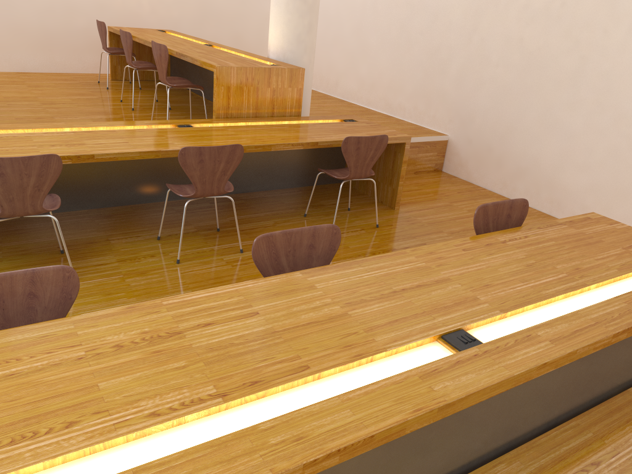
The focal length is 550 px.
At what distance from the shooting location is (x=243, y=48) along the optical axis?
7.86 metres

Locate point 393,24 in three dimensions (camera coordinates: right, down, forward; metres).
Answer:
(0.85, -2.33, 6.00)

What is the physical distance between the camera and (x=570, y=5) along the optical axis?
14.1 feet

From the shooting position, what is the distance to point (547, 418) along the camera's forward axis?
69.1 inches

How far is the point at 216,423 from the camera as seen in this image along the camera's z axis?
125cm

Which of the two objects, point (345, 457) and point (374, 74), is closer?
point (345, 457)

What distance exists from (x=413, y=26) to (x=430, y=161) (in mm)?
1468

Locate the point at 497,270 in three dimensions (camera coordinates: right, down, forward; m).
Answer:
(0.70, 0.13, 2.11)

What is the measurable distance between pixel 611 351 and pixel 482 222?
0.89 meters

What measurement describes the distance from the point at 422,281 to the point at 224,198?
2.62 meters

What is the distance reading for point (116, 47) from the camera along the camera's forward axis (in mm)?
6275

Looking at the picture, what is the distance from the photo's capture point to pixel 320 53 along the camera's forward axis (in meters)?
7.24

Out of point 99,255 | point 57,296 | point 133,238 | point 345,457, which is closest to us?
point 345,457

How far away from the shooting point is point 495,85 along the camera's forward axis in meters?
4.99

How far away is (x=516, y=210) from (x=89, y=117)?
3.69 meters

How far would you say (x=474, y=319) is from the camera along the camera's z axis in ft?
5.73

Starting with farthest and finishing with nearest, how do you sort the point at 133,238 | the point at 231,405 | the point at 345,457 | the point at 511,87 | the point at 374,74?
the point at 374,74, the point at 511,87, the point at 133,238, the point at 231,405, the point at 345,457

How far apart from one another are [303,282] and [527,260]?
0.98 m

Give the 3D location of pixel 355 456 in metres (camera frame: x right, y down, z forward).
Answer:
(0.09, 0.49, 1.23)

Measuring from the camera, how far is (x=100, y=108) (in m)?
5.11

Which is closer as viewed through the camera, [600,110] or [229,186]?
[229,186]

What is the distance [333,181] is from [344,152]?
129 cm

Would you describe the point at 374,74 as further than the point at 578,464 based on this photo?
Yes
